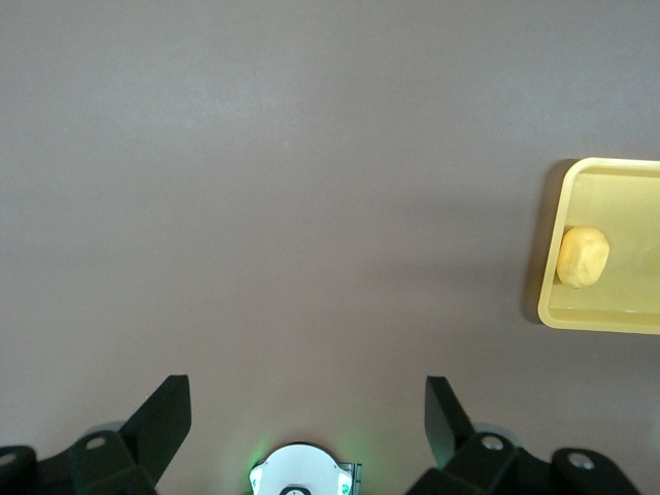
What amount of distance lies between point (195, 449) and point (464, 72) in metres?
0.75

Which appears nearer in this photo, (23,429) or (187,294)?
(187,294)

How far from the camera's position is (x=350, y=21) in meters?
0.53

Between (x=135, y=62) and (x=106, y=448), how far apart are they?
23.20 inches

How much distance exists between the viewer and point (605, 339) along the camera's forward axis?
0.62 metres

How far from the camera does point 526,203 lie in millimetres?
576

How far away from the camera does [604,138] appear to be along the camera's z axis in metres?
0.55

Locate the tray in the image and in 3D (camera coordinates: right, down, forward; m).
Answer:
(608, 178), at (0.392, -0.104, 0.563)

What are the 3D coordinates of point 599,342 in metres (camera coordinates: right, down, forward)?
(0.420, 0.143, 0.624)

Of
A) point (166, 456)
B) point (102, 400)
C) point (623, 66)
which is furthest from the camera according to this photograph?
point (102, 400)

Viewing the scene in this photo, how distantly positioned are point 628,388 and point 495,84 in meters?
0.53

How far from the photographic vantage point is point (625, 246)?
587mm

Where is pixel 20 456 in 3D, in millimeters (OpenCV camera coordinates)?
(-78, 51, 99)

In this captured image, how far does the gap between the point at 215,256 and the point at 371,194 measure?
25.7 centimetres

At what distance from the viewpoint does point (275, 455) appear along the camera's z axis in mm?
694

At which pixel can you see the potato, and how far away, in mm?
[583,257], 547 mm

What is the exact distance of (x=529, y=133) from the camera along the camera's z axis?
0.55 meters

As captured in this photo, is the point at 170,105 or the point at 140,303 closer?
the point at 170,105

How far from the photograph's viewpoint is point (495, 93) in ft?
1.77
